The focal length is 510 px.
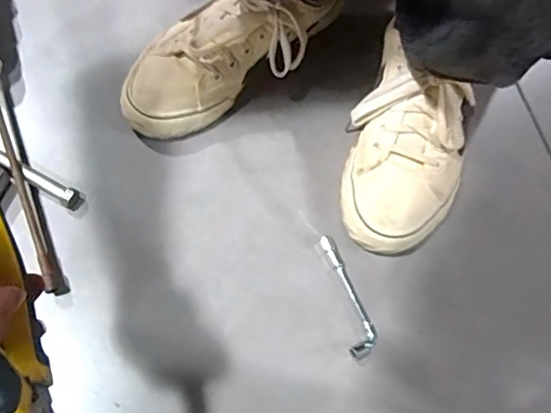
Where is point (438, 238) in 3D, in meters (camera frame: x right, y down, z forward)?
(0.147, 0.032, 0.504)

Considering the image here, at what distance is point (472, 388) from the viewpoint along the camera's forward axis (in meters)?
0.468

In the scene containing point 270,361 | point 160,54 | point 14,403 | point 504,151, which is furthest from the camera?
point 504,151

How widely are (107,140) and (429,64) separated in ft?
0.955

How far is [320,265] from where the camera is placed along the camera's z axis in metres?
0.480

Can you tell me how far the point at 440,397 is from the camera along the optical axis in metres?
0.458

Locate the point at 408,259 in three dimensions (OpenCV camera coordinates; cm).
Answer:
(11.8, 5.0, 49.4)

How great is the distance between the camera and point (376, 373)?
453 mm

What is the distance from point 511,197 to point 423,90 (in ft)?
0.520

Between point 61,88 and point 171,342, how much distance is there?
279 millimetres

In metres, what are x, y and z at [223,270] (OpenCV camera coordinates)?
(-0.050, 0.059, 0.463)

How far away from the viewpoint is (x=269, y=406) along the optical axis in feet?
1.396

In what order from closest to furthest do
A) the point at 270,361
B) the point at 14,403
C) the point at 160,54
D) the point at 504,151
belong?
the point at 14,403 < the point at 270,361 < the point at 160,54 < the point at 504,151

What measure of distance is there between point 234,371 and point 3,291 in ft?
0.877

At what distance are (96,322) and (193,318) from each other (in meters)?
0.085

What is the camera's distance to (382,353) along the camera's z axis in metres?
0.460

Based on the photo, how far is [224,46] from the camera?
18.22 inches

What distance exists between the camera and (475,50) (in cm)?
35.5

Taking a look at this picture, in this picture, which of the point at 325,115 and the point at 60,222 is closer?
the point at 60,222

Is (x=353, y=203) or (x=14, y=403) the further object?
(x=353, y=203)

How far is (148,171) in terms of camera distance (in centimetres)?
48.4

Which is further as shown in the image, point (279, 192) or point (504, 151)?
point (504, 151)

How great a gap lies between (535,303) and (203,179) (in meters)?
0.329
